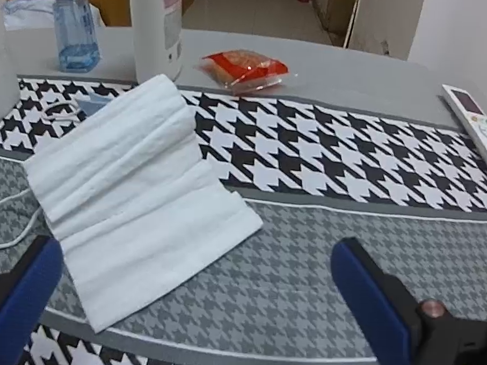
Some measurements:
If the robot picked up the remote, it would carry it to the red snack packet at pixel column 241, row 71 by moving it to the left in the frame.
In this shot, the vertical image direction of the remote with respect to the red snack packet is down.
